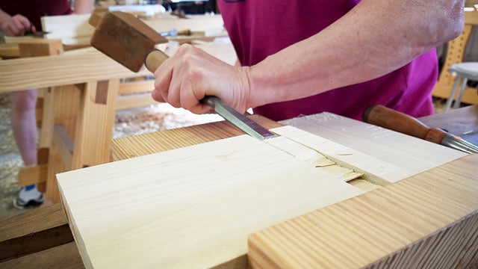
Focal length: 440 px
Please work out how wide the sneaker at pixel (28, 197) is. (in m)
0.12 meters

